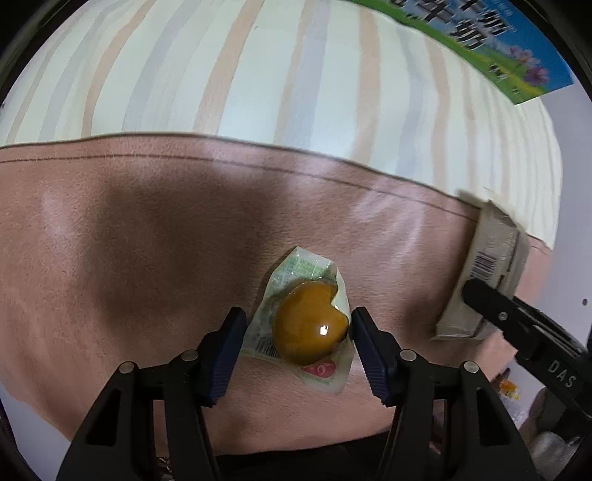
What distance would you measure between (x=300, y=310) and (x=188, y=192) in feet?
0.30

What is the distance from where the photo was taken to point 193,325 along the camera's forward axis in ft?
0.45

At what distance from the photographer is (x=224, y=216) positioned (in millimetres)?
127

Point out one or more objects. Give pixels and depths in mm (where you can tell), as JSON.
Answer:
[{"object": "pink mat", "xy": [129, 240]}, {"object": "brown jelly snack", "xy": [310, 326], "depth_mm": 100}]

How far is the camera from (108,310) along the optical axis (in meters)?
0.12

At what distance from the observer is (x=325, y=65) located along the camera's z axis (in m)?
0.11

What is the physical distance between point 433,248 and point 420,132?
0.09 metres

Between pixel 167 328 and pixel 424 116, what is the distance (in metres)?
0.25

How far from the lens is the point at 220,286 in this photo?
0.14m

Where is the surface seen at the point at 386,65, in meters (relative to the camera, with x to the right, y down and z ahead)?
(0.068, -0.142, 0.120)

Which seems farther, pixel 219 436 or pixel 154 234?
pixel 219 436

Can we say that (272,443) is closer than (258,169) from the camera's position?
No

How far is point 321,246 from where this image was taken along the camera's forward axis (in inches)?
5.50

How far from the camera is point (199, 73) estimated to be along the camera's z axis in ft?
0.33

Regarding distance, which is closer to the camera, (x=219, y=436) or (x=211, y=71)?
(x=211, y=71)

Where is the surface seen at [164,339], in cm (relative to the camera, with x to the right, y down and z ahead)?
(-9.5, 6.3, 13.3)

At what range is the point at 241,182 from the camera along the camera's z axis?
125 millimetres

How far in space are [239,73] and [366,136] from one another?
0.09 meters
